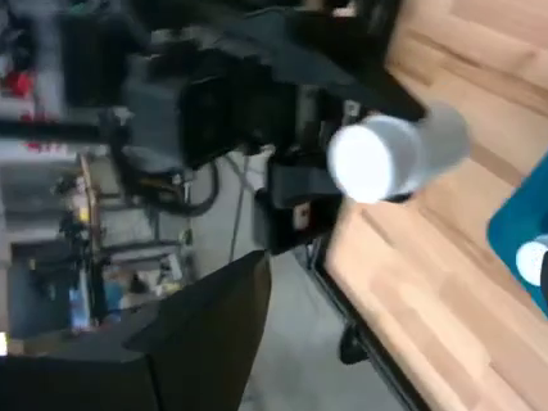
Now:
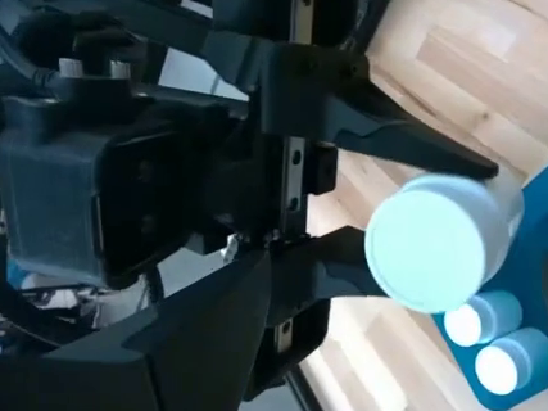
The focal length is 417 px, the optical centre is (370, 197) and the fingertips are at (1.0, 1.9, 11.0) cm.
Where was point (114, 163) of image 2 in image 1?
[190, 94]
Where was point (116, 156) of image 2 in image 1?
[191, 89]
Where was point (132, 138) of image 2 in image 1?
[202, 78]
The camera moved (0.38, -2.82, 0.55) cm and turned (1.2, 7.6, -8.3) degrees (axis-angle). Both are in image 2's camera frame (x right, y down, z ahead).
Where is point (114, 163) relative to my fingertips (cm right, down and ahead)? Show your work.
Match in image 1: (190, 94)
Lens distortion: small
Corrected for the turn = (190, 94) rotated by (-1.2, -7.6, 8.3) degrees = (139, 66)
Shift in y = 66 - 163 = -97 px
Pixels from centre = 66 - 197 = -131 px
Depth = (focal length * move down - pixels from centre * move ahead) / shift = (417 * (-2.82) - (-131) * 0.55) / (-97) = (-1175.94 - (-72.05)) / (-97) = -1103.89 / (-97) = 11.4 cm
Right of the camera = (x - centre x) * depth / focal length = (114 - 370) * 11.4 / 417 = -7.0 cm
Down from the camera = (y - centre y) * depth / focal length = (163 - 197) * 11.4 / 417 = -0.9 cm
Offset = (right, down, depth) - fingertips = (-7.0, -0.9, 11.4) - (1.0, 1.9, 11.0) = (-8.0, -2.8, 0.4) cm
Would the fingertips close on that exact spot? no
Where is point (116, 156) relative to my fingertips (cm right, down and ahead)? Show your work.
Match in image 1: (191, 89)
Lens distortion: small
Corrected for the turn = (191, 89) rotated by (-1.2, -7.6, 8.3) degrees = (141, 61)
Shift in y = 61 - 156 = -95 px
Pixels from centre = 61 - 197 = -136 px
Depth = (focal length * move down - pixels from centre * move ahead) / shift = (417 * (-2.82) - (-136) * 0.55) / (-95) = (-1175.94 - (-74.8)) / (-95) = -1101.14 / (-95) = 11.6 cm
Right of the camera = (x - centre x) * depth / focal length = (116 - 370) * 11.6 / 417 = -7.1 cm
Down from the camera = (y - centre y) * depth / focal length = (156 - 197) * 11.6 / 417 = -1.1 cm
Offset = (right, down, depth) - fingertips = (-7.1, -1.1, 11.6) - (1.0, 1.9, 11.0) = (-8.1, -3.0, 0.6) cm
Would the fingertips close on that exact spot? no
